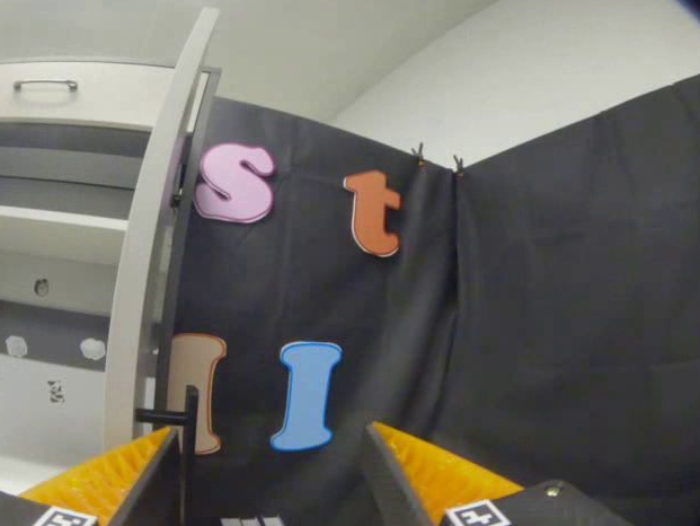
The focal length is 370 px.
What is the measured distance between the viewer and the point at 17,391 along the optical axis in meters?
0.449

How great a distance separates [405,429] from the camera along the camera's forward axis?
88.4 centimetres

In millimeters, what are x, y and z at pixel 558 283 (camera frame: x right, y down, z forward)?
(504, 47, 768)

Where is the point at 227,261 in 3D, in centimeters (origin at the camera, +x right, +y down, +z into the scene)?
(-27.7, -0.6, 78.8)

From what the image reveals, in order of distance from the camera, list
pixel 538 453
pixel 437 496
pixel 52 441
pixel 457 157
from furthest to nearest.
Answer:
pixel 457 157
pixel 538 453
pixel 52 441
pixel 437 496

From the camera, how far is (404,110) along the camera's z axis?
62.14 inches

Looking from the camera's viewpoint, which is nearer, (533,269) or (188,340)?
(188,340)

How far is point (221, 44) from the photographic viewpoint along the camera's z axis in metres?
1.474

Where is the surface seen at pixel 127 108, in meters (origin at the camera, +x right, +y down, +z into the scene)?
(-0.301, -0.260, 0.407)

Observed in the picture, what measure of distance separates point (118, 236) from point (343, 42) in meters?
1.688

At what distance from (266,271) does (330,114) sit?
5.643 feet

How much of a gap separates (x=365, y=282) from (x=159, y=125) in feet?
2.585

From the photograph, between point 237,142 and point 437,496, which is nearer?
point 437,496

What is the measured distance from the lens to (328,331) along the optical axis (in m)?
0.869

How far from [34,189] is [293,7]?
1467 mm

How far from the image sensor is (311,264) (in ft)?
2.876

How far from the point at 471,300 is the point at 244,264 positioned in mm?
614

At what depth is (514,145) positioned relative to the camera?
104.6 cm

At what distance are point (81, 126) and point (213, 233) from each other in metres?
0.439

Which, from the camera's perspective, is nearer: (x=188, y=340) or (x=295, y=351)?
(x=188, y=340)

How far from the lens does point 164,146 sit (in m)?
0.178

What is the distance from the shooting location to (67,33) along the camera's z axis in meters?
1.076

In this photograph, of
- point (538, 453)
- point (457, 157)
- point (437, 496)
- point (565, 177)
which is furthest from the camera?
point (457, 157)
